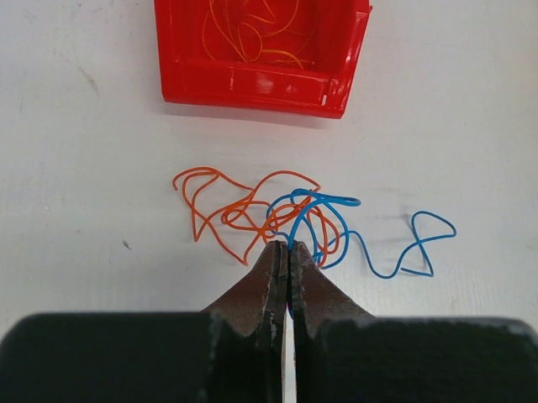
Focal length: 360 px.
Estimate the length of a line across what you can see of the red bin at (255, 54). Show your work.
Physical span ≈ 12.3 cm
Opposite edges: (160, 59), (357, 59)
Span in pixels = 357 - 160 = 197 px
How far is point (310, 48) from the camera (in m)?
0.280
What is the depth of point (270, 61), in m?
0.271
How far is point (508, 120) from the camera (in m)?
0.309
